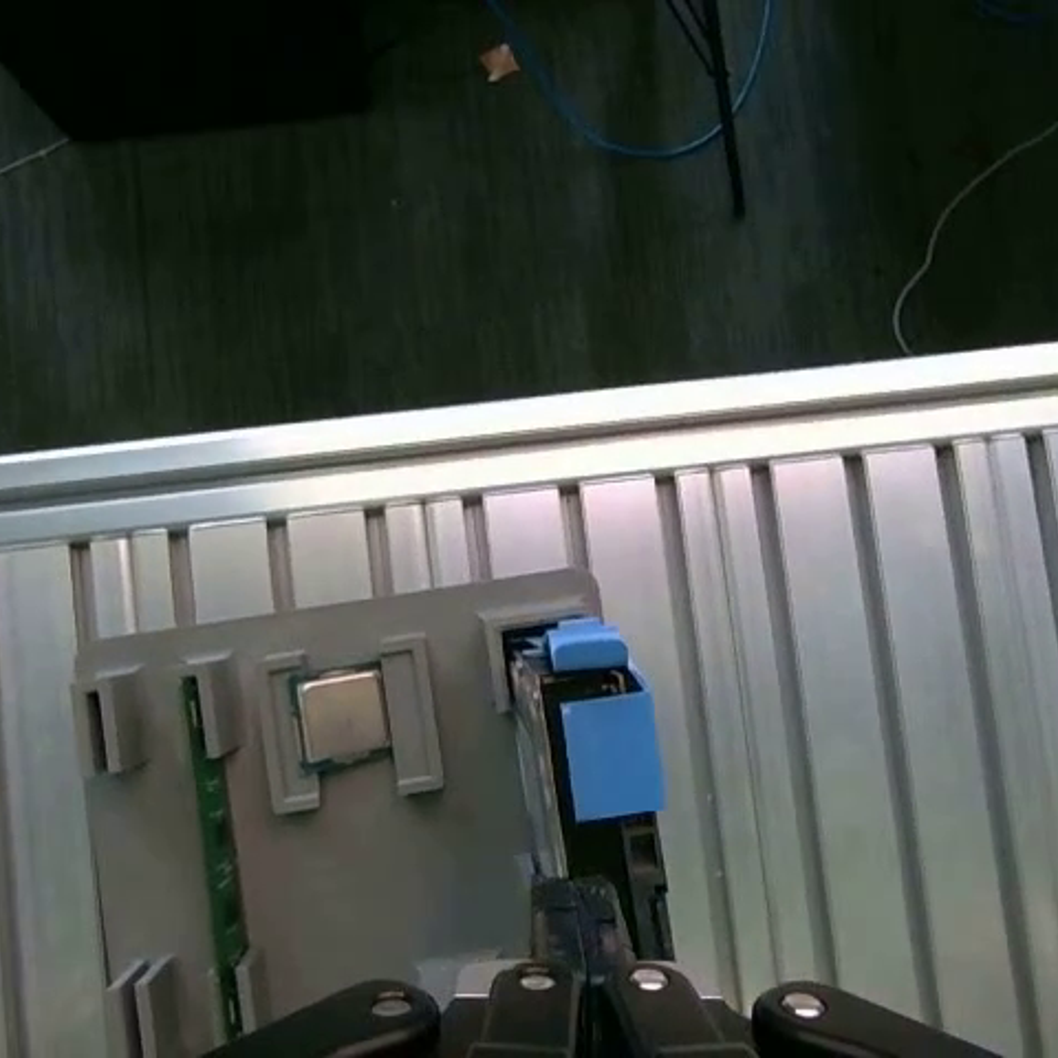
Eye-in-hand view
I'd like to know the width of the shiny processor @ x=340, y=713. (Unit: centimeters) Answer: 3.2
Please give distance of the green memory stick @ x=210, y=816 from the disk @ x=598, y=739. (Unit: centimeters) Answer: 18.6
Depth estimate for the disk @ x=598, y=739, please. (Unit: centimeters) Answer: 19.1
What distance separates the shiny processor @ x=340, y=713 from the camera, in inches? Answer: 12.9
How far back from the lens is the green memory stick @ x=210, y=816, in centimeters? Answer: 31.3
